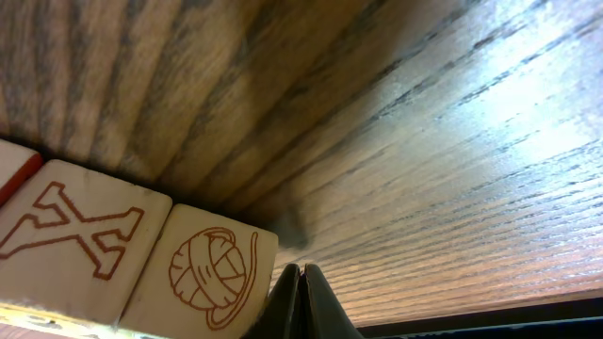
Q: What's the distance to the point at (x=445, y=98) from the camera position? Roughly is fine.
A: 2 inches.
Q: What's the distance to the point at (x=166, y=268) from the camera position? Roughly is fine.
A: 3 inches.
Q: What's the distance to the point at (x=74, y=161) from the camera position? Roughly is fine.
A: 3 inches.
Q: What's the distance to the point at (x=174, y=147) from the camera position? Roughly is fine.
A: 3 inches.
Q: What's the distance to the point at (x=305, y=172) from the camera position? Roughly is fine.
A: 3 inches.
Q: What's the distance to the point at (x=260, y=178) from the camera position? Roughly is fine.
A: 3 inches.
